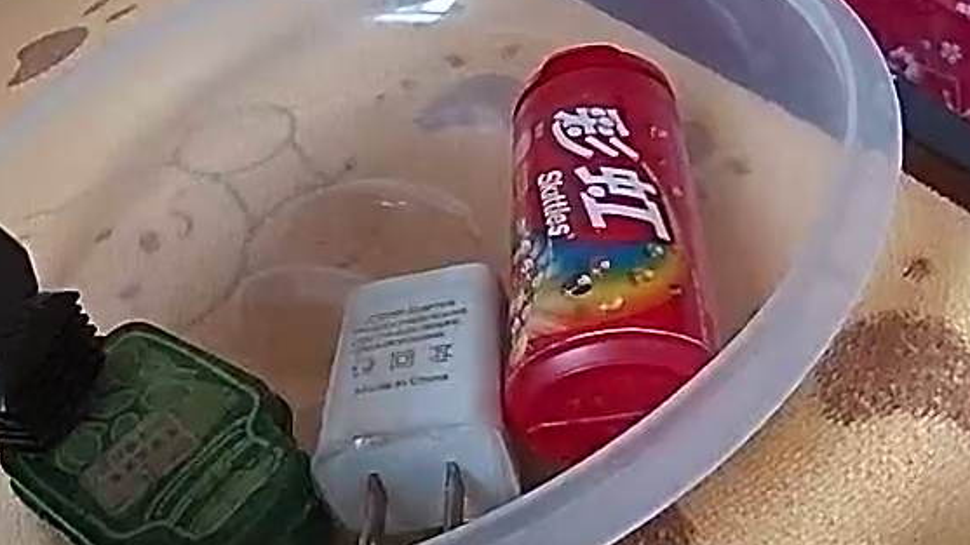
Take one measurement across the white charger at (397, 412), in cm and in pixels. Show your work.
Real span ≈ 2.8 cm
Opposite edges: (322, 419), (499, 403)
Span in pixels = √((499 − 322)² + (419 − 403)²) = 178 px
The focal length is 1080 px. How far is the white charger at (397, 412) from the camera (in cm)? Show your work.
Depth = focal length × real span / span in pixels = 1080 × 2.8 / 178 = 17.0 cm
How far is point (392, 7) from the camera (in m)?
0.317
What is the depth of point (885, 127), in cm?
16.6
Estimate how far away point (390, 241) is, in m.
0.239
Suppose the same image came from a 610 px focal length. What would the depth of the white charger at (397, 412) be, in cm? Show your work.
Depth = focal length × real span / span in pixels = 610 × 2.8 / 178 = 9.6 cm
